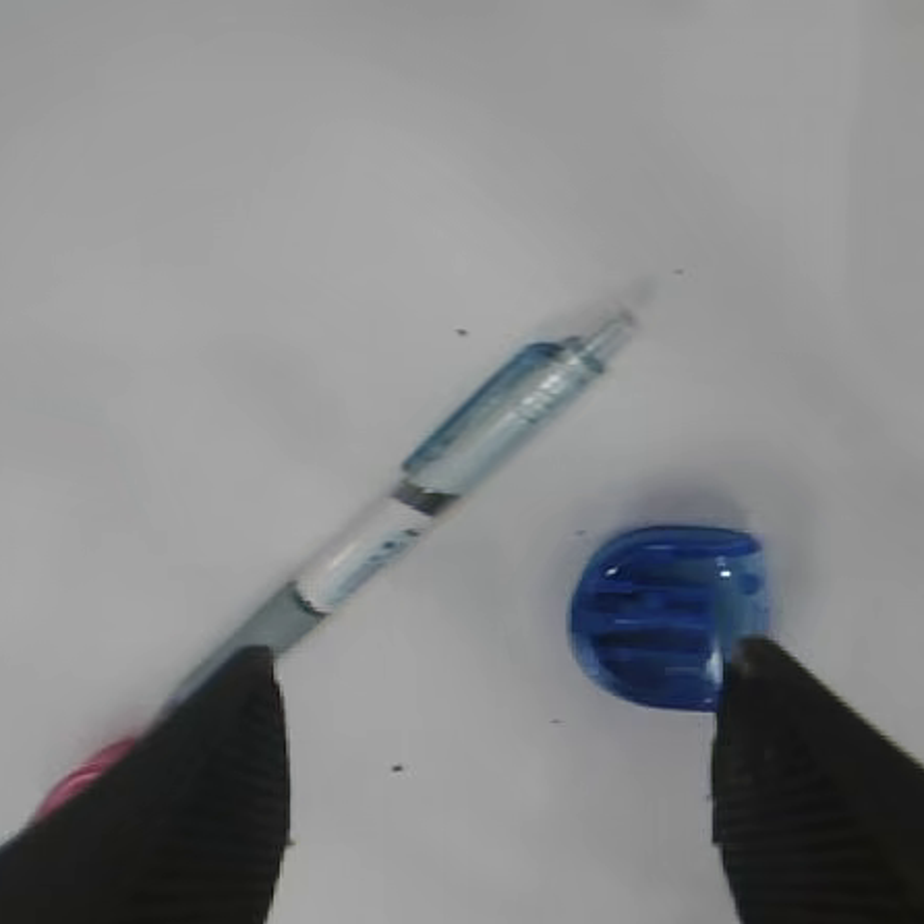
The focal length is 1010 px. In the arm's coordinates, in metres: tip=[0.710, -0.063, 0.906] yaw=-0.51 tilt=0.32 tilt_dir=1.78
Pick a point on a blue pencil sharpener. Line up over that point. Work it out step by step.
Blue pencil sharpener: pixel (668, 599)
Going straight down, the gripper lands at: (588, 477)
Offset right in the picture ≈ 0.019 m
Offset up in the picture ≈ -0.022 m
Picture right, in the arm's axes = (cos(yaw), sin(yaw)) = (cos(-0.51), sin(-0.51)) = (0.873, -0.488)
Picture up, in the arm's axes = (-sin(yaw), cos(yaw)) = (0.488, 0.873)
Move = offset right · picture right + offset up · picture up = 0.019 · (0.873, -0.488) + (-0.022) · (0.488, 0.873) = (0.006, -0.028) m
New position = tip + move = (0.710, -0.063) + (0.006, -0.028) = (0.716, -0.091) m
Distance to move = √(0.006² + (-0.028)²) = 0.029 m
Lined up to begin with (within 0.02 m)? 0.029 ≥ 0.02, so no
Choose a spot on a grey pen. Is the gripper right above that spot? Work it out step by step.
Grey pen: pixel (547, 373)
Going straight down, the gripper lands at: (588, 477)
Offset right in the picture ≈ -0.009 m
Offset up in the picture ≈ 0.024 m
Picture right, in the arm's axes = (cos(yaw), sin(yaw)) = (cos(-0.51), sin(-0.51)) = (0.873, -0.488)
Picture up, in the arm's axes = (-sin(yaw), cos(yaw)) = (0.488, 0.873)
Move = offset right · picture right + offset up · picture up = -0.009 · (0.873, -0.488) + 0.024 · (0.488, 0.873) = (0.004, 0.025) m
New position = tip + move = (0.710, -0.063) + (0.004, 0.025) = (0.714, -0.038) m
Distance to move = √(0.004² + 0.025²) = 0.025 m
Lined up (within 0.02 m)? 0.025 ≥ 0.02, so no
